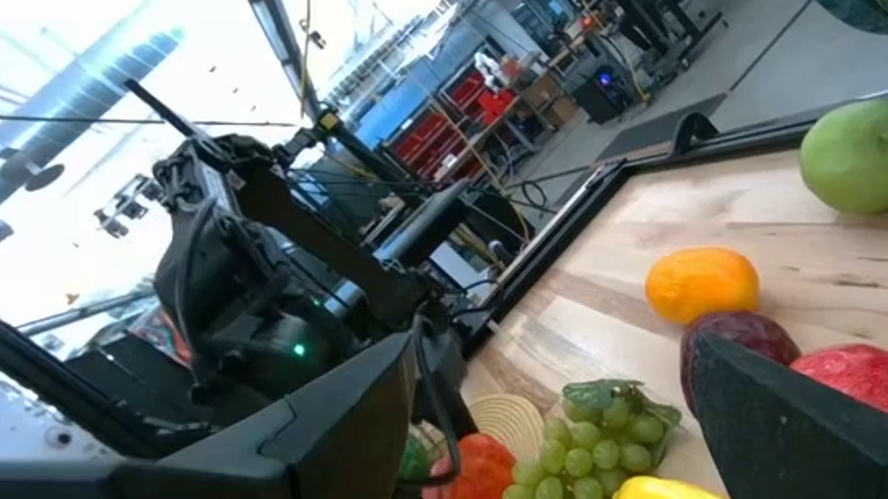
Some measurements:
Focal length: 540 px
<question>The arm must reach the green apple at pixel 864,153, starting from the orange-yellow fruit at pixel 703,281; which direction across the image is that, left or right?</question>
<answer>Right.</answer>
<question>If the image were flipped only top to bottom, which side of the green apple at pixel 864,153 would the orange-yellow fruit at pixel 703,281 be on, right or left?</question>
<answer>Left.</answer>
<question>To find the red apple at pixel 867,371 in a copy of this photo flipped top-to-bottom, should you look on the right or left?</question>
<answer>Right.</answer>
